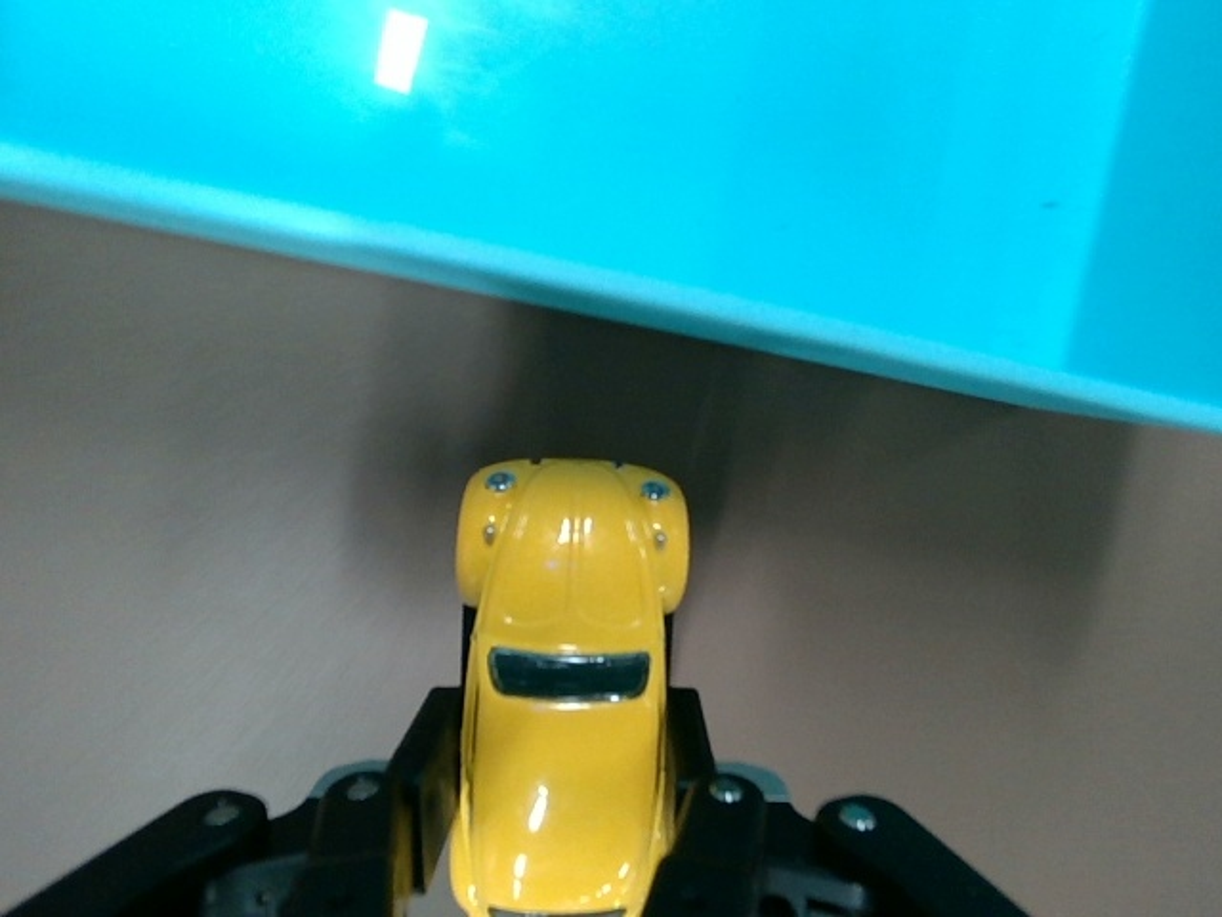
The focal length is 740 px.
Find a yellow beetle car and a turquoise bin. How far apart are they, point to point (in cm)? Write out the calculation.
Yellow beetle car: pixel (569, 558), depth ≈ 14.5 cm
Turquoise bin: pixel (961, 195), depth ≈ 23.0 cm
Difference across the image ≈ 15.6 cm
Depth difference = 23.0 − 14.5 = 8.5 cm
Distance = √(difference across the image² + depth difference²) = √(15.6² + 8.5²) = 17.8 cm
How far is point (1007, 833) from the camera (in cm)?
25.6
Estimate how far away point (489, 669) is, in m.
0.138
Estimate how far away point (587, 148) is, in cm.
20.6
